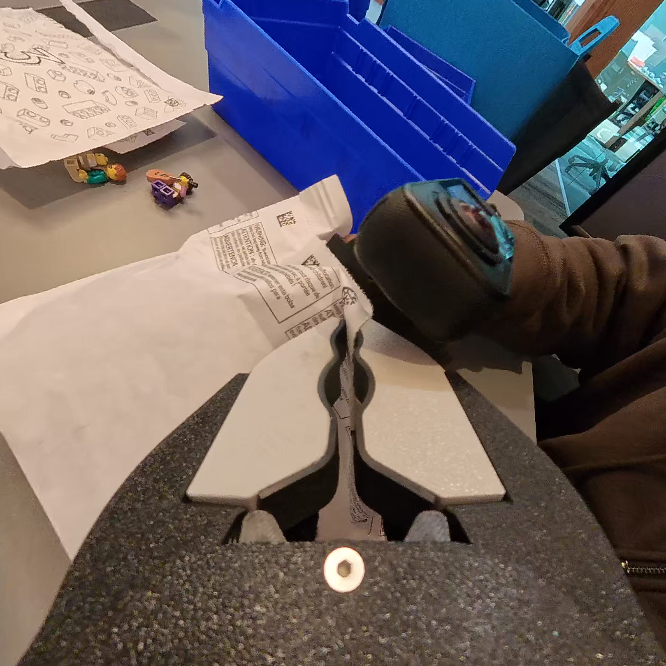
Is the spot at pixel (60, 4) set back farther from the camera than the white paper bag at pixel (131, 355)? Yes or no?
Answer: yes
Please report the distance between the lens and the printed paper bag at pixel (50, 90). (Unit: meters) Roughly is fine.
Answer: Depth: 0.27 m.
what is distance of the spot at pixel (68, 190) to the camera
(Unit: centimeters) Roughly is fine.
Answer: The spot at pixel (68, 190) sits about 26 cm away.
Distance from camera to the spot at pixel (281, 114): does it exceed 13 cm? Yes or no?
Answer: yes
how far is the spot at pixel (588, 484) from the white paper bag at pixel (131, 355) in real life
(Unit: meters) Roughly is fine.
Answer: Looks like 0.35 m.
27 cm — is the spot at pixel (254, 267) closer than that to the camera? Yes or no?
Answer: yes
